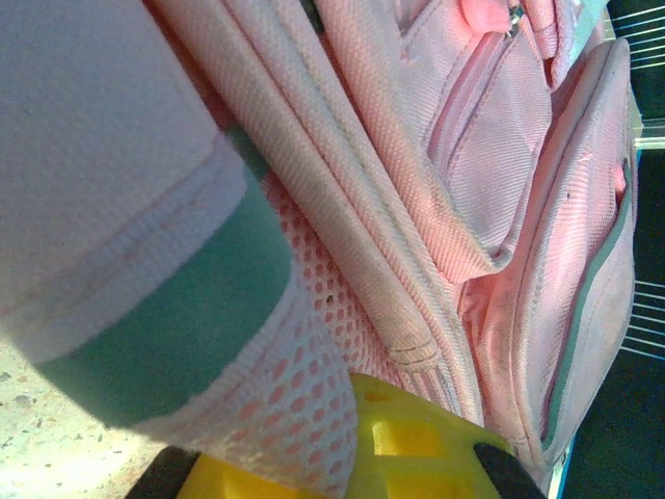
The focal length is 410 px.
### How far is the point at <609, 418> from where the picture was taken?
about 0.635 meters

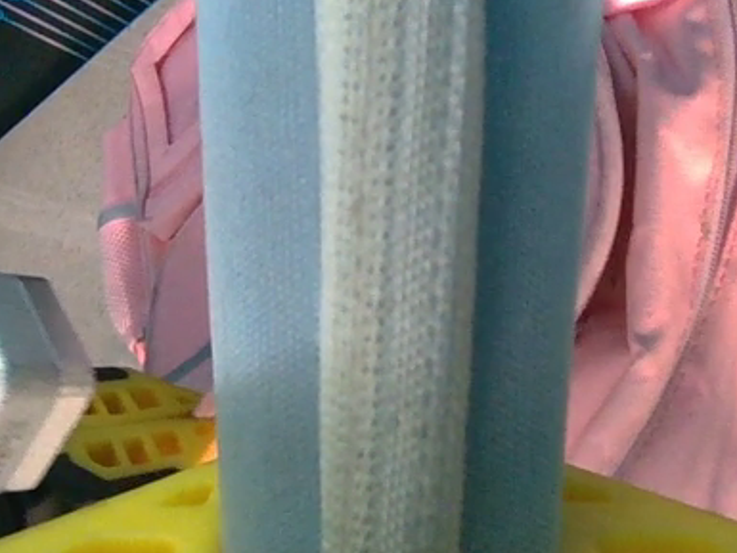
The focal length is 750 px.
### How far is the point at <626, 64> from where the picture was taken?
about 0.235 meters

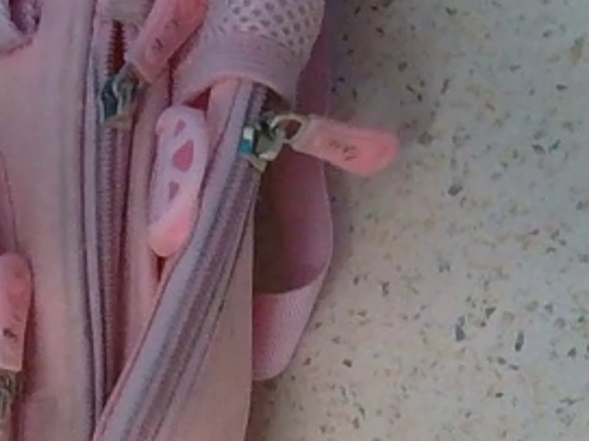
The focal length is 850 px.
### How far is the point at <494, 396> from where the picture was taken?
about 0.201 meters

